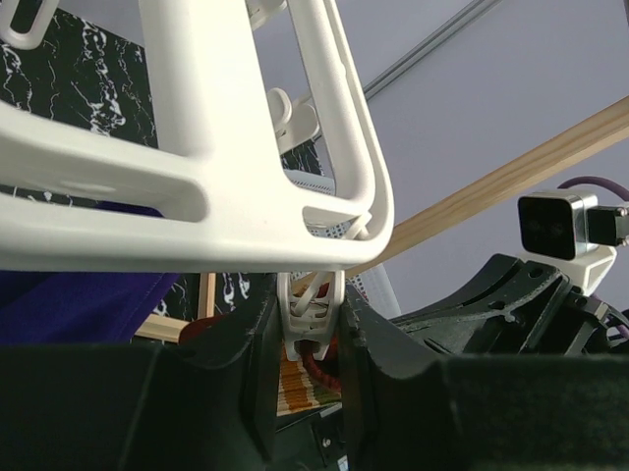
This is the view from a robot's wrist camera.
Please tell me the depth of the spot at (204, 113) as seen from the camera. Reply in plain English.
Somewhere near 89 mm.

Please tell me the depth of the spot at (48, 117) as seen from the camera. Reply in plain English.
Somewhere near 532 mm.

Please tell me the depth of the spot at (307, 448) as seen from the camera. Reply in plain English.
Somewhere near 613 mm.

Please tell me the depth of the spot at (242, 103) as seen from the camera. Reply in plain English.
Somewhere near 94 mm.

Please tell me the depth of the spot at (359, 56) as seen from the camera. Reply in plain English.
Somewhere near 951 mm.

Please tell me the depth of the spot at (417, 34) as seen from the camera. Reply in plain English.
Somewhere near 941 mm.

